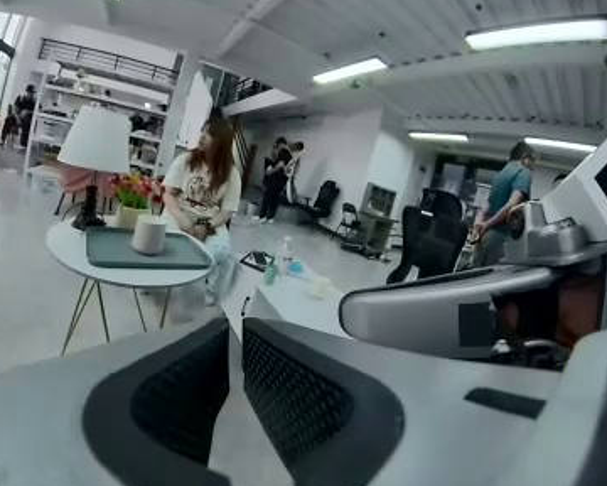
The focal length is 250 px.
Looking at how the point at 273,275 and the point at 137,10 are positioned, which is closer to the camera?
the point at 273,275

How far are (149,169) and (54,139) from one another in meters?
1.43

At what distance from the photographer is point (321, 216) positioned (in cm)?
546.4

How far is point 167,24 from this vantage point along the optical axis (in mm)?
2552

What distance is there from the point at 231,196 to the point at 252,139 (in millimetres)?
4596

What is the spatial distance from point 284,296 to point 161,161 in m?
3.10

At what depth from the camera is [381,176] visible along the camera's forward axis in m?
5.15

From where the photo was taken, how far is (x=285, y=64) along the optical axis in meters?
3.69

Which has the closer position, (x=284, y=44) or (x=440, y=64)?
(x=440, y=64)

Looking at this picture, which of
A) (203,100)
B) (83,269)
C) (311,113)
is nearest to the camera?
(83,269)

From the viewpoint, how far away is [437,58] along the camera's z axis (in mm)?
2627

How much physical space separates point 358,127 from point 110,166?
5.21m

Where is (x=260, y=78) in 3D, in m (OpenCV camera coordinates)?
(-0.640, -2.894, 3.884)

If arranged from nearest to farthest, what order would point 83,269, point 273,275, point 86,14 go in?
point 83,269 < point 273,275 < point 86,14

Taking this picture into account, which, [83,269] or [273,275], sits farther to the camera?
[273,275]

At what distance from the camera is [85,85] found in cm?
219.9

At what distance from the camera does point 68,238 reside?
47.7 cm

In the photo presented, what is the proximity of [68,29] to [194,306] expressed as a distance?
5.23m

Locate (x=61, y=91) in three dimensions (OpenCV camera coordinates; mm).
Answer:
(-3185, -1983, 2031)

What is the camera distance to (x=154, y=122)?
3.08 m

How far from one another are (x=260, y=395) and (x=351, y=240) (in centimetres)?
497.3

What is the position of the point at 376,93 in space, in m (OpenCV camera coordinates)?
(1.396, -2.516, 4.060)

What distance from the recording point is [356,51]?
9.574ft
